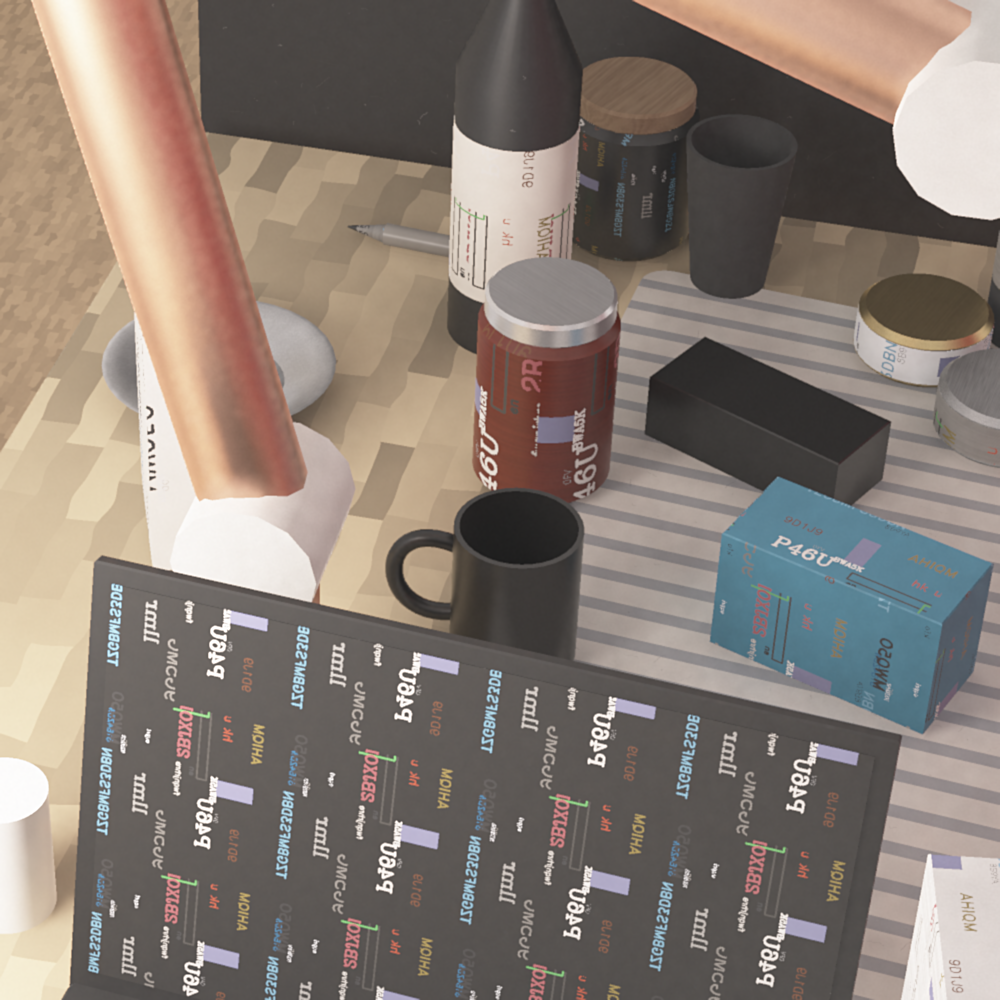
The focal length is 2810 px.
- Say the depth of the jar located at [546, 378].
A. 1.58 m
B. 3.93 m
C. 1.00 m
D. 2.49 m
- A
- how far away is the spot at [202, 329] from the camera in this shot
A. 0.13 m
B. 0.59 m
C. 1.27 m
D. 0.28 m
- C
- What's nearer the camera in this picture, the cup located at [735, 200] or the mug located at [499, 588]?
A. the mug
B. the cup
- A
- How much more depth does the spot at [766, 424] have than the spot at [114, 757]?
A. 0.18 m
B. 0.37 m
- B
- Report the point-to-point distance between the jar located at [546, 378] and the spot at [807, 411].
A. 0.04 m
B. 0.17 m
C. 0.37 m
D. 0.08 m
- B
- is the spot at [860, 553] closer than 2 m to the camera
A. No
B. Yes
- B
